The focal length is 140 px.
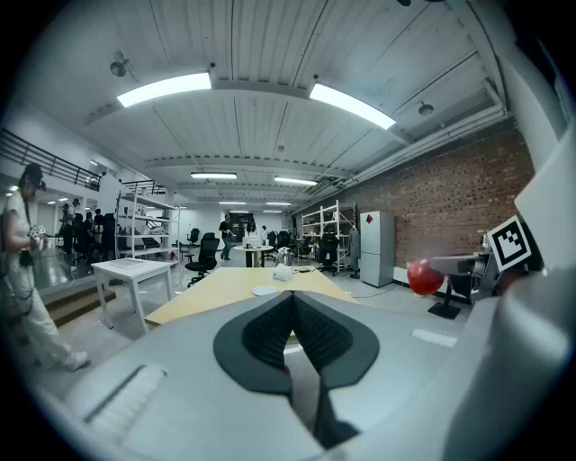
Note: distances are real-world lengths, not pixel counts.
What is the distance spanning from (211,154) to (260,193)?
2.732 metres

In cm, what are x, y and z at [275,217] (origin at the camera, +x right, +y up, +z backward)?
(-60.0, 40.4, -598.5)

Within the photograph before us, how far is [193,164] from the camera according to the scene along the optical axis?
260.4 cm

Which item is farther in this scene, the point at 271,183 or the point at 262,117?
the point at 271,183

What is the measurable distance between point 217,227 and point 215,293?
5353mm

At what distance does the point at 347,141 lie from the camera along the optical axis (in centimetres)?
229.5

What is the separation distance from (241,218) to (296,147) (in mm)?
3939

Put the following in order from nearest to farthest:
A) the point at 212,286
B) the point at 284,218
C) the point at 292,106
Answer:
the point at 212,286, the point at 292,106, the point at 284,218

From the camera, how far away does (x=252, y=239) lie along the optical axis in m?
3.064

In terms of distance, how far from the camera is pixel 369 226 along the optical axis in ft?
8.315

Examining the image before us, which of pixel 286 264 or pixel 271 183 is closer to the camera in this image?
pixel 286 264

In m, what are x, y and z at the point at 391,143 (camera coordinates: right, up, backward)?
(2.078, 1.697, -2.124)

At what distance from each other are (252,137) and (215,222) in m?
4.222

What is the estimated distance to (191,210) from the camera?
16.332 feet

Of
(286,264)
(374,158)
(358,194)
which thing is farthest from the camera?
(358,194)

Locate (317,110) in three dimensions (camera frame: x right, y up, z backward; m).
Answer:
(0.409, 1.706, -1.605)

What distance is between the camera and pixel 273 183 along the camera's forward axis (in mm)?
4639

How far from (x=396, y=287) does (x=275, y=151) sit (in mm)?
3804

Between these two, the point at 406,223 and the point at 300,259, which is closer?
the point at 406,223

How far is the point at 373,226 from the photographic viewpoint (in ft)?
8.034

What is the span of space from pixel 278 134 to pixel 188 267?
301.9 centimetres

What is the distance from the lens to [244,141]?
2323 mm

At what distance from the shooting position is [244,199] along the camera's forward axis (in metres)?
5.259
